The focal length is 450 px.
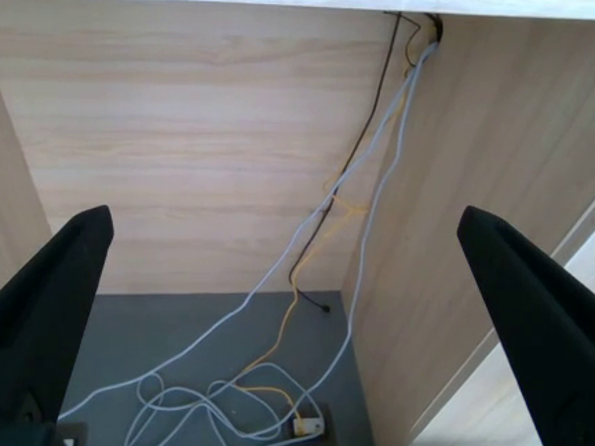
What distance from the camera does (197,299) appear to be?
112.9cm

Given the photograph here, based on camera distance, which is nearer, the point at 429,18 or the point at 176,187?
the point at 429,18

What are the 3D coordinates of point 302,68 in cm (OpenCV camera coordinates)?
(0.8, -25.7, 78.4)

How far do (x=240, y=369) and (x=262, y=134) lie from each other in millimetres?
528

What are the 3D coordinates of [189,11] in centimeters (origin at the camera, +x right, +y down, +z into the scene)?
(-16.4, -32.0, 69.9)

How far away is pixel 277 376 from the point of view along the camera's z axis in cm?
103.0

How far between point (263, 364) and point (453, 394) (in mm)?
470

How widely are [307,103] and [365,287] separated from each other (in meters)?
0.426

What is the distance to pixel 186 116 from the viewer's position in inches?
32.03

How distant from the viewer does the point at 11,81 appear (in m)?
0.719

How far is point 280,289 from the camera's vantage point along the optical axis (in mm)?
1167

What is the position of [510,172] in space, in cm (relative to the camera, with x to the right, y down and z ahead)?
(25.3, -5.9, 57.6)

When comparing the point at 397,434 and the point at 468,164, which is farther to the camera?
the point at 397,434

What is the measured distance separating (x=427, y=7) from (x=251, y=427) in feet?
2.908

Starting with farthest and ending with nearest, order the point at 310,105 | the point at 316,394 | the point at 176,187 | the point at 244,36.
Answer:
the point at 316,394 > the point at 176,187 > the point at 310,105 > the point at 244,36

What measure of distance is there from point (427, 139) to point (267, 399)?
630 mm

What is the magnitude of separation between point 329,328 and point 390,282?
286 mm

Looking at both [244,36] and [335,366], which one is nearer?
[244,36]

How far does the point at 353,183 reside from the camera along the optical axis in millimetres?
960

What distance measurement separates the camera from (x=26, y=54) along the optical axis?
69.6 cm

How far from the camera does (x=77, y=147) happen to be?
819mm

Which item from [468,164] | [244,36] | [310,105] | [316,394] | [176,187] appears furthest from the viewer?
[316,394]

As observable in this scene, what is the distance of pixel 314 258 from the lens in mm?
1107
